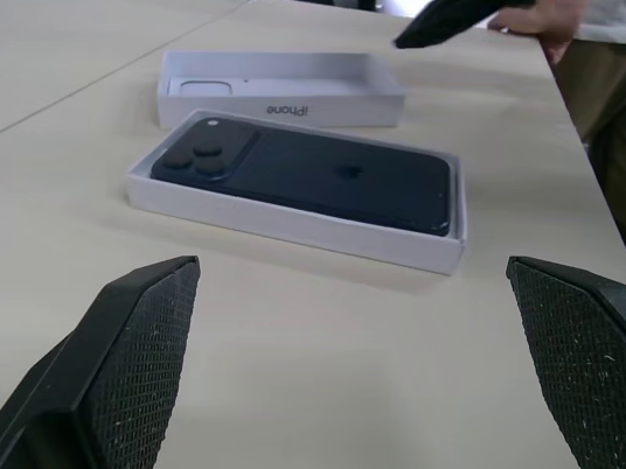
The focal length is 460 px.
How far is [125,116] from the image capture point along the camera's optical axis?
33.3cm

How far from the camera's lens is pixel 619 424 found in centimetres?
6.6

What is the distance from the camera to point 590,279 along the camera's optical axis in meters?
0.079

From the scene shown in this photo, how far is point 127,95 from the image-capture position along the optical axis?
0.362 meters

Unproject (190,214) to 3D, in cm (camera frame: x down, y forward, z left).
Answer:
(-1.1, 23.7, 6.2)

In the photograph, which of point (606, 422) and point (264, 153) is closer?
point (606, 422)

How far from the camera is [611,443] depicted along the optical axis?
68 millimetres

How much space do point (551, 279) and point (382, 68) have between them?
0.340 m

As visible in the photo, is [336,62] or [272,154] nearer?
[272,154]

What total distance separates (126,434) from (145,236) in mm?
177

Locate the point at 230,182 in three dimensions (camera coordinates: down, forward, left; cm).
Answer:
(-2.6, 22.9, 4.1)

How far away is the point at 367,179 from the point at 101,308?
0.614ft

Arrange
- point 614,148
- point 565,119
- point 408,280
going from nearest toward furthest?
point 408,280 → point 565,119 → point 614,148

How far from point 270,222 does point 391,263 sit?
0.207 feet

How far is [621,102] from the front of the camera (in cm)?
85.0

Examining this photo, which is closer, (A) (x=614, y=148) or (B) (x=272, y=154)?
(B) (x=272, y=154)

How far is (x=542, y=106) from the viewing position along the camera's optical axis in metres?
0.418

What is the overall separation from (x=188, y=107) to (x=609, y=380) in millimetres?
299

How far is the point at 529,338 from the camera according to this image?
0.093 metres

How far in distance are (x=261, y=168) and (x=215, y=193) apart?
0.031m

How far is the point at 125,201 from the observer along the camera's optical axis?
25.2cm

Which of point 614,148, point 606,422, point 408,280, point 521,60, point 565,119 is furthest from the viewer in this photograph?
point 614,148

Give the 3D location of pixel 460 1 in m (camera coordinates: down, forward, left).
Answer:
(-0.134, 0.262, -0.085)
